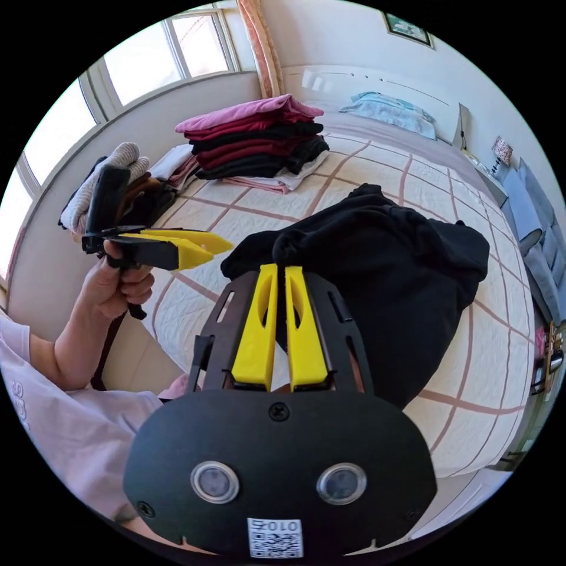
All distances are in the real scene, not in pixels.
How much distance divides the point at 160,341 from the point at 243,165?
1.528 feet

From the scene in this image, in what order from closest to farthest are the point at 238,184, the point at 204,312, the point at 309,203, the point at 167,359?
the point at 204,312
the point at 309,203
the point at 238,184
the point at 167,359

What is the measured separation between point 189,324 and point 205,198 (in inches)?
14.12

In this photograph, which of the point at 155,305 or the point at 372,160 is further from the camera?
the point at 372,160

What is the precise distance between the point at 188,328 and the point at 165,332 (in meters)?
0.072

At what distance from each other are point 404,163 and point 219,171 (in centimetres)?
64.9

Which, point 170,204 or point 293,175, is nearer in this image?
point 293,175

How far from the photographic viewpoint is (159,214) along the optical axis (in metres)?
0.405

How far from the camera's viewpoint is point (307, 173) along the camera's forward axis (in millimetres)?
356

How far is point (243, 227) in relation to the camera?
1.073 ft

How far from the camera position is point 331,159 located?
0.425m

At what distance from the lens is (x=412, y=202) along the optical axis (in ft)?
1.028

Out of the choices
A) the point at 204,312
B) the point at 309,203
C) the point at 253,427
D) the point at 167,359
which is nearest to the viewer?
the point at 253,427

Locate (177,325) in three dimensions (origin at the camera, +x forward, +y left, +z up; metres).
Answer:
(0.265, 0.196, -0.068)

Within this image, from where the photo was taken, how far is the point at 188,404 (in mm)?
44

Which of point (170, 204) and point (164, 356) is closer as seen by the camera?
point (170, 204)

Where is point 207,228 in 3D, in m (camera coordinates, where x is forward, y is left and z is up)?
(0.344, 0.176, 0.140)

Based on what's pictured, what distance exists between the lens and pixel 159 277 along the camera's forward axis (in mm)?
312

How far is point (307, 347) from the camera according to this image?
2.77 inches

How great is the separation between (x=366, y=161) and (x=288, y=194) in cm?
33.4

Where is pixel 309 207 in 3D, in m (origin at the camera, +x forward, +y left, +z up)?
(0.331, -0.057, 0.178)

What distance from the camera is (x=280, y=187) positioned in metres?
0.355

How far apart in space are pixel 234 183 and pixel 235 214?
160 millimetres
